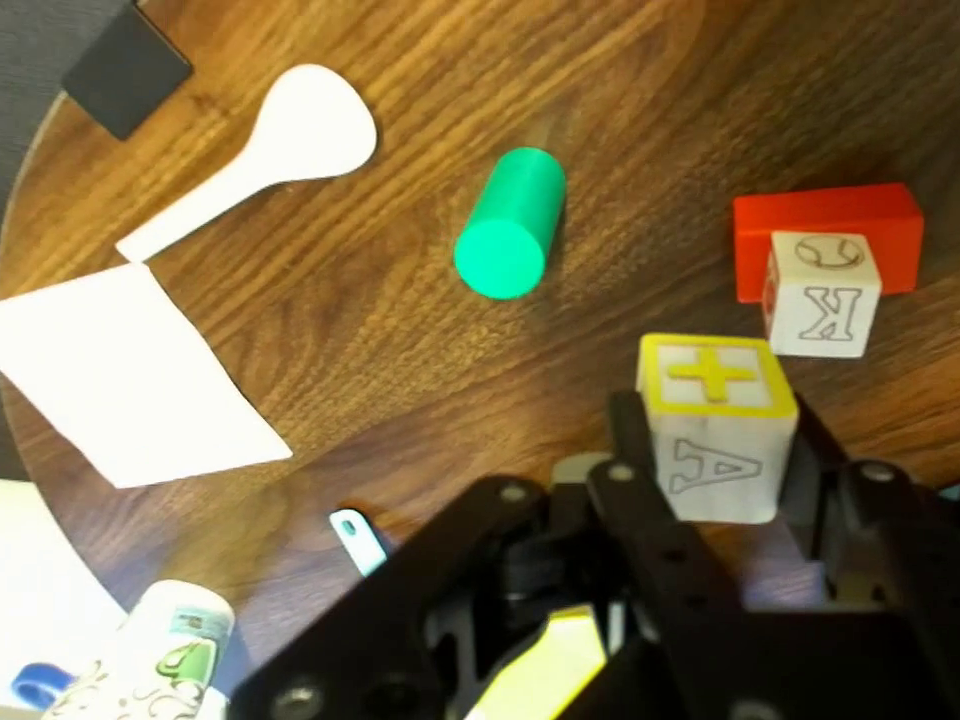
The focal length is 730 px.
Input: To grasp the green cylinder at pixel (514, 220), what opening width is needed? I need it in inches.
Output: Approximately 1.1 in
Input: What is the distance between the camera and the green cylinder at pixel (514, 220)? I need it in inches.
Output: Approximately 8.8 in
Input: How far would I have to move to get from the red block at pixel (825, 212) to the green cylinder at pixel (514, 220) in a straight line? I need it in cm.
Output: Approximately 10.6 cm
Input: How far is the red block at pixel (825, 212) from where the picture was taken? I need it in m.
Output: Approximately 0.248 m
